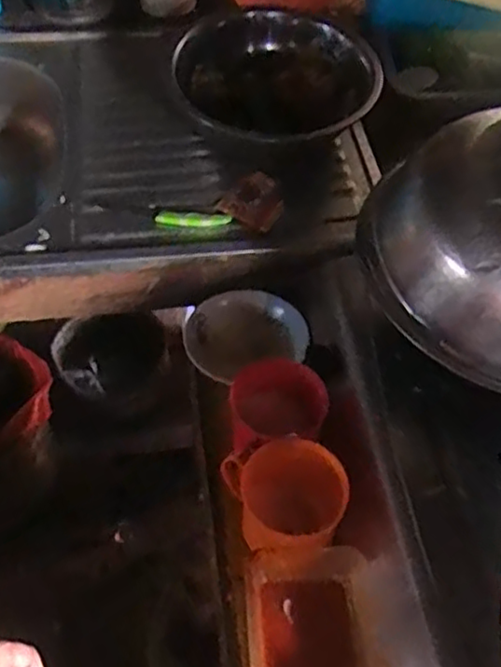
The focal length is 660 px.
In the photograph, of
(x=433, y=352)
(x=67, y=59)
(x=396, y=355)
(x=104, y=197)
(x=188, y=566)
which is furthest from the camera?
(x=188, y=566)

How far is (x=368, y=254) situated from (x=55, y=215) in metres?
0.435

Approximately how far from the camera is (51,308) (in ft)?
3.003

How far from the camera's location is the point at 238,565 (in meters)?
0.709

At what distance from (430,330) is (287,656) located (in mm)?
348

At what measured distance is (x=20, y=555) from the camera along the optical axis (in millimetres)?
1419

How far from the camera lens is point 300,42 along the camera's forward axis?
97.7cm

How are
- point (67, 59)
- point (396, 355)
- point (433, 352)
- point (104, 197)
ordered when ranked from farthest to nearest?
point (67, 59)
point (104, 197)
point (396, 355)
point (433, 352)

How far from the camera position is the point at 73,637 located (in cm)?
131.3

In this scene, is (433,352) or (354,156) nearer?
(433,352)

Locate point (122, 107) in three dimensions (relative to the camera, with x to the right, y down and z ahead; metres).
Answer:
(-0.199, -0.352, 1.009)

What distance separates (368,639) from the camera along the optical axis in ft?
2.129

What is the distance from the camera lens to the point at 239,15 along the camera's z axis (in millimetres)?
980

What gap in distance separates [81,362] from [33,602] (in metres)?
0.500

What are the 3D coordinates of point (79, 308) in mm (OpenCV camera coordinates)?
(-243, -36, 934)

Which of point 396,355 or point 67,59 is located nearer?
point 396,355

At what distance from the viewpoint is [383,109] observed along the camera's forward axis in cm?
103.3

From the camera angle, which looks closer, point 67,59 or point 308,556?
point 308,556

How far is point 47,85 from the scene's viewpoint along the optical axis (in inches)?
42.40

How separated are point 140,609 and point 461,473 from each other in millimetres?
873

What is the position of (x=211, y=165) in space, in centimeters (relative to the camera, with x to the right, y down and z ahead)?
(-5.7, -24.4, 94.9)

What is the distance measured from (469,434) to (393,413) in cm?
8.7

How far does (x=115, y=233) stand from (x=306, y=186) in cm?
27.0
